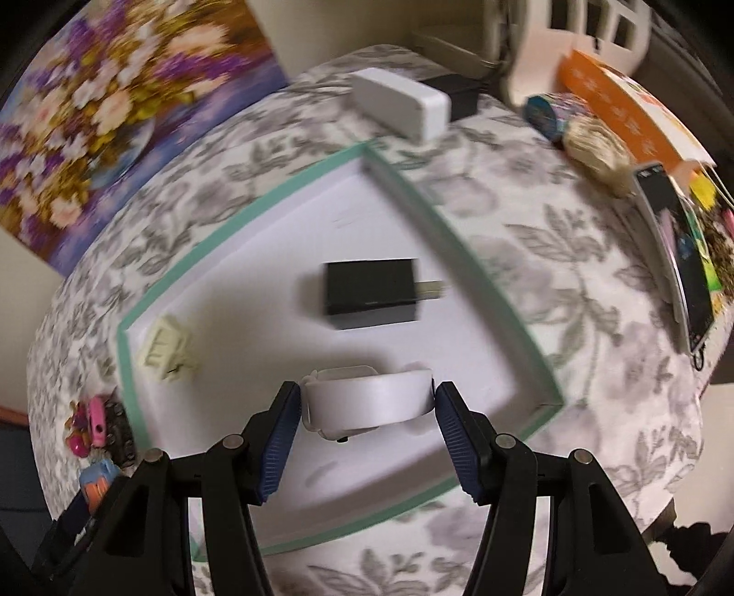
- Which is nearer in depth, point (218, 336) or point (124, 309)?
- point (218, 336)
- what depth is point (467, 427) at
- about 81 mm
- Tell me the distance from the camera to point (431, 242).
- about 185 mm
